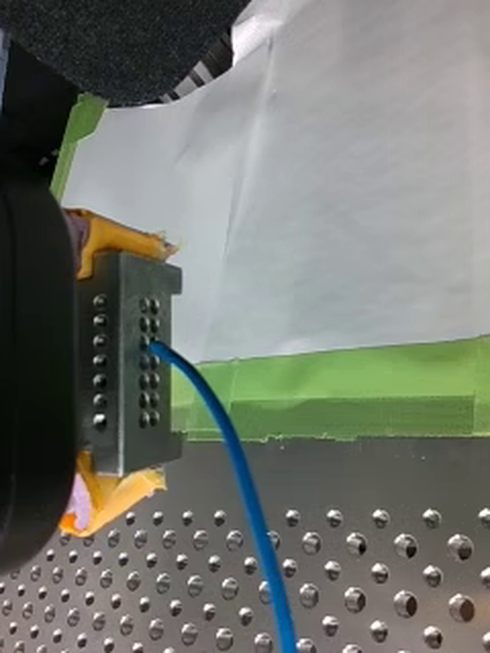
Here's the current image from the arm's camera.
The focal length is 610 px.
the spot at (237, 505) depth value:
284 mm
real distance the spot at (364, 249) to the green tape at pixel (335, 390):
76 mm
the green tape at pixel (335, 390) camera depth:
278 mm
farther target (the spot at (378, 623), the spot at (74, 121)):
The spot at (74, 121)
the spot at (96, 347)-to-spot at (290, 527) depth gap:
144 mm
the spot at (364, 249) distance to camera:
309 mm
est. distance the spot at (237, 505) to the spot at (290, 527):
31 mm
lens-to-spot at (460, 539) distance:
220 mm
